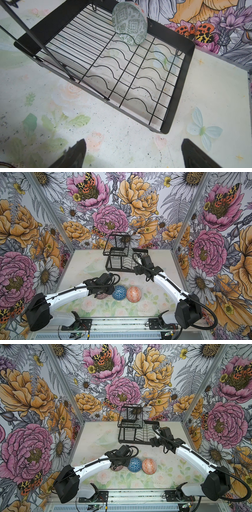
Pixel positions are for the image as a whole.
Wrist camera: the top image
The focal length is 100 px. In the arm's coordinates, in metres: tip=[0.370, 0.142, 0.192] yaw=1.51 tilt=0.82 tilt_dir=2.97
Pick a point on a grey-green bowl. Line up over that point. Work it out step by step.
Grey-green bowl: pixel (129, 23)
Going straight down, the gripper lands at: (125, 133)
Error right in the picture: about 0.007 m
Error up in the picture: about 0.330 m
Picture right, in the arm's axes = (cos(yaw), sin(yaw)) = (cos(1.51), sin(1.51)) = (0.061, 0.998)
Picture up, in the arm's axes = (-sin(yaw), cos(yaw)) = (-0.998, 0.061)
Move = error right * picture right + error up * picture up = 0.007 * (0.061, 0.998) + 0.330 * (-0.998, 0.061) = (-0.329, 0.027) m
Goal = tip + move = (0.370, 0.142) + (-0.329, 0.027) = (0.041, 0.169) m
Distance to move = sqrt((-0.329)^2 + 0.027^2) = 0.330 m
Lined up already (within 0.02 m)? 0.330 >= 0.02, so no
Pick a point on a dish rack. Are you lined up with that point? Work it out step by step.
Dish rack: pixel (178, 86)
Going straight down, the gripper lands at: (125, 133)
Error right in the picture: about 0.145 m
Error up in the picture: about 0.112 m
Picture right, in the arm's axes = (cos(yaw), sin(yaw)) = (cos(1.51), sin(1.51)) = (0.061, 0.998)
Picture up, in the arm's axes = (-sin(yaw), cos(yaw)) = (-0.998, 0.061)
Move = error right * picture right + error up * picture up = 0.145 * (0.061, 0.998) + 0.112 * (-0.998, 0.061) = (-0.103, 0.152) m
Goal = tip + move = (0.370, 0.142) + (-0.103, 0.152) = (0.267, 0.294) m
Distance to move = sqrt((-0.103)^2 + 0.152^2) = 0.184 m
Lined up (within 0.02 m)? 0.184 >= 0.02, so no
